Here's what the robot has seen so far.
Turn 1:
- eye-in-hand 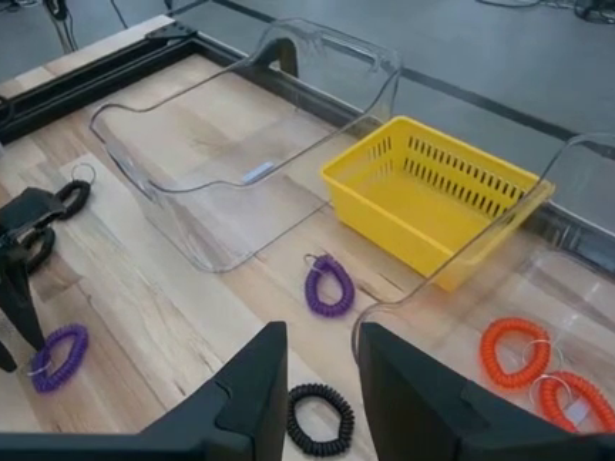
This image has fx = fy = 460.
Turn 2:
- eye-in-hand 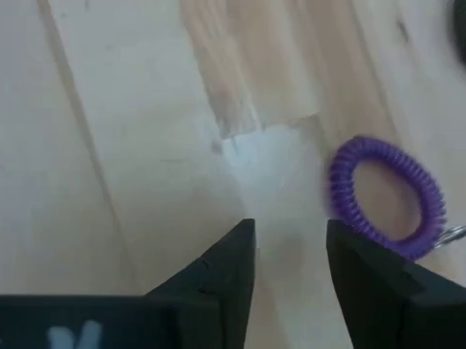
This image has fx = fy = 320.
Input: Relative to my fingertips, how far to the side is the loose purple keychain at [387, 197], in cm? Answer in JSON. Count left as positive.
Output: {"left_cm": -4.5}
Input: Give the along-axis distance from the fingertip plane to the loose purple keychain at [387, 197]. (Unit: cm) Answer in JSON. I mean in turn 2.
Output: {"answer_cm": 3.0}
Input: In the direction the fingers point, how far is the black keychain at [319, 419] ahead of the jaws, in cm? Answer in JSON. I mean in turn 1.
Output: {"answer_cm": 15.9}
